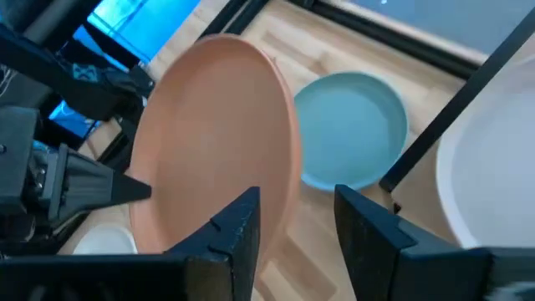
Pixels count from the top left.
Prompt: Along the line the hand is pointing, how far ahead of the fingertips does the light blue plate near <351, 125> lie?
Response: About 29.9 cm

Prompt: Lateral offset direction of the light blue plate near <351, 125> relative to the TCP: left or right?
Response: Right

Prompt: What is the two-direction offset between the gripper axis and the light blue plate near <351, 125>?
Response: Right: 10.8 cm, down: 5.2 cm

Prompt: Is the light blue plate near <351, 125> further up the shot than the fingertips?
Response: Yes

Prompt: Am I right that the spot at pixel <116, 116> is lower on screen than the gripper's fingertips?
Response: No

